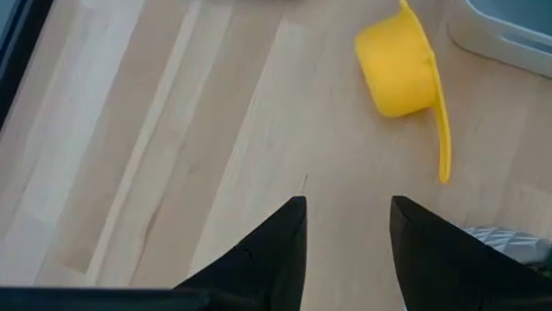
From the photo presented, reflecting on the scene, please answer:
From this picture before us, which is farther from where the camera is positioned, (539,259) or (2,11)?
(2,11)

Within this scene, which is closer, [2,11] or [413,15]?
[413,15]

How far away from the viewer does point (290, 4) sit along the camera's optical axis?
0.358 metres

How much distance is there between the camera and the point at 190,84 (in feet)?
1.221

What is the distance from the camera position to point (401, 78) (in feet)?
0.891

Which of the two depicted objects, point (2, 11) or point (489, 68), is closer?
point (489, 68)

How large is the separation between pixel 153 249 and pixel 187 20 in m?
0.221

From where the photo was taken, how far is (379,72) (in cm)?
27.6

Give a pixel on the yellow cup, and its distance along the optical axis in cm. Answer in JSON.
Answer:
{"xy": [403, 75], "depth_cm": 27.1}

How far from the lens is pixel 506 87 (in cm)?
31.0

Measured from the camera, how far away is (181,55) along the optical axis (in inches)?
14.83

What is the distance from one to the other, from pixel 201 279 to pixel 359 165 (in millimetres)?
283

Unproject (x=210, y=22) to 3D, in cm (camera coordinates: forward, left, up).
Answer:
(37.4, 6.3, 12.9)

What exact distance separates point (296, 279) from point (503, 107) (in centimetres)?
30.4

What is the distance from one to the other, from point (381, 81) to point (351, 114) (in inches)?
2.49

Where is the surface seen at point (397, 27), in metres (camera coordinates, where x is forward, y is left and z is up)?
(0.272, -0.090, 0.095)

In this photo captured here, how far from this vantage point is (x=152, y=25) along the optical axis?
38.6 cm

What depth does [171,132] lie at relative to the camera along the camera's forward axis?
1.220ft
